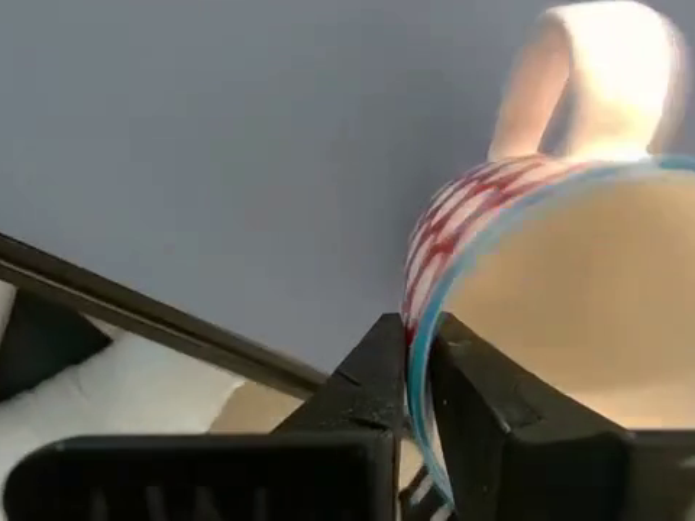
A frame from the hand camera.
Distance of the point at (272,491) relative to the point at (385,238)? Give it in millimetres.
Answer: 175 millimetres
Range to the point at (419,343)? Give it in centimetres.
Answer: 8.9 centimetres
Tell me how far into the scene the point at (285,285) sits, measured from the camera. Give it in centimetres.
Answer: 21.6 centimetres
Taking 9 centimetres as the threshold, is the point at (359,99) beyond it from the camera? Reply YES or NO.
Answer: YES
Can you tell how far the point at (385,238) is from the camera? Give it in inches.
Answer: 8.1 inches
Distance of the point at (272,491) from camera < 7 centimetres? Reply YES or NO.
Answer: YES
